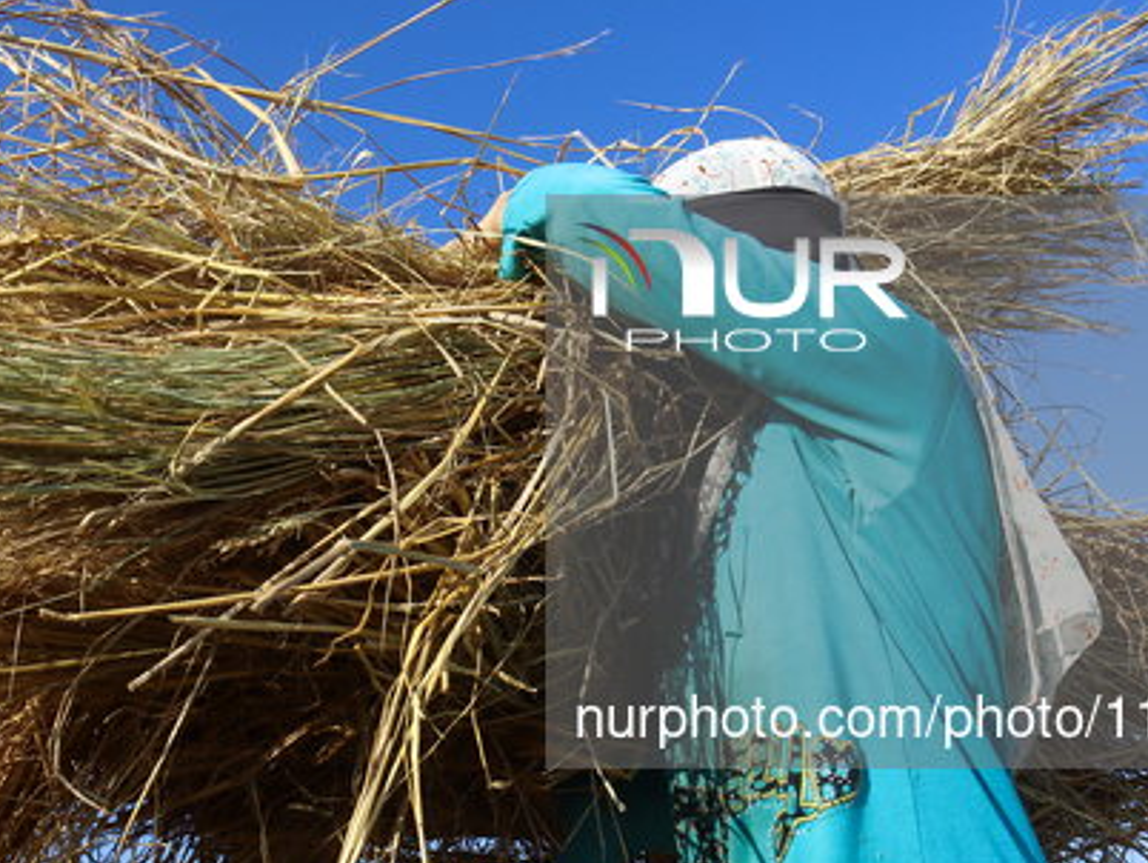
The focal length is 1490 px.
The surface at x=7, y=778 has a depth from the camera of 5.9 feet.
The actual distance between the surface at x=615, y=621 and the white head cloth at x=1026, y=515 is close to 1.6 feet.
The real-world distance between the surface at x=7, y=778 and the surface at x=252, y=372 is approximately 2.1 feet.
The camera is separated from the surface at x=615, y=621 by 5.2 feet.
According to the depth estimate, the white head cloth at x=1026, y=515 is 5.4 feet from the camera.
